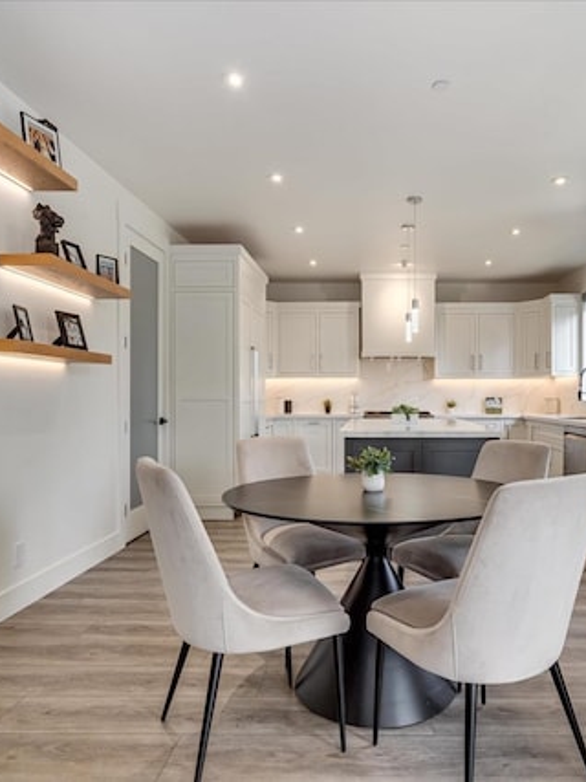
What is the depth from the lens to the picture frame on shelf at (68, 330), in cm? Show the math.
Edges: (70, 312), (70, 348)
True span parallel to the image plane ≈ 20.9 cm
Span in the image = 348 - 312 = 36 px
Focal length ≈ 550 px
Depth = focal length × true span / span in the image = 550 × 20.9 / 36 = 319.3 cm
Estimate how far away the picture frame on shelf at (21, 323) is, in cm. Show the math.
Edges: (19, 305), (19, 340)
True span parallel to the image plane ≈ 17.7 cm
Span in the image = 340 - 305 = 35 px
Depth = focal length × true span / span in the image = 550 × 17.7 / 35 = 278.1 cm
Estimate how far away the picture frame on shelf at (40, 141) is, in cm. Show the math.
Edges: (21, 111), (60, 166)
True span parallel to the image plane ≈ 34.9 cm
Span in the image = √((60 - 21)² + (166 - 111)²) = 67 px
Depth = focal length × true span / span in the image = 550 × 34.9 / 67 = 286.5 cm
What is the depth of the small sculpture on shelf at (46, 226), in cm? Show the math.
Edges: (49, 205), (42, 253)
True span parallel to the image plane ≈ 25.4 cm
Span in the image = √((49 - 42)² + (253 - 205)²) = 49 px
Depth = focal length × true span / span in the image = 550 × 25.4 / 49 = 285.1 cm
